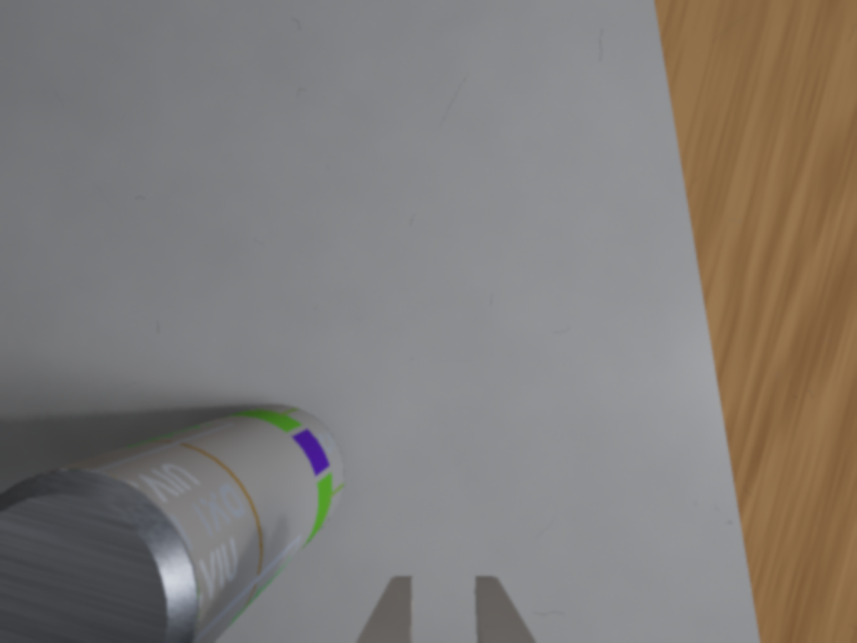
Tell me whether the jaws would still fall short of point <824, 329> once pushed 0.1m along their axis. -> Yes
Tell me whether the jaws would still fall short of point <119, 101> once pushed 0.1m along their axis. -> Yes
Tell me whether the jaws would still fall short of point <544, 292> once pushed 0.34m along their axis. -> No
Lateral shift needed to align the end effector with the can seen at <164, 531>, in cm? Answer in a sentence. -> In the left-right direction, the can seen at <164, 531> is displaced from the claw by 5.5cm left.
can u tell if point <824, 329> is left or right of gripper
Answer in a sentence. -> To center on point <824, 329>, the arm must translate right.
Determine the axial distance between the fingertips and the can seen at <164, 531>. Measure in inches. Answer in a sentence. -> The approach depth from the fingertips to the can seen at <164, 531> is about 0.4in.
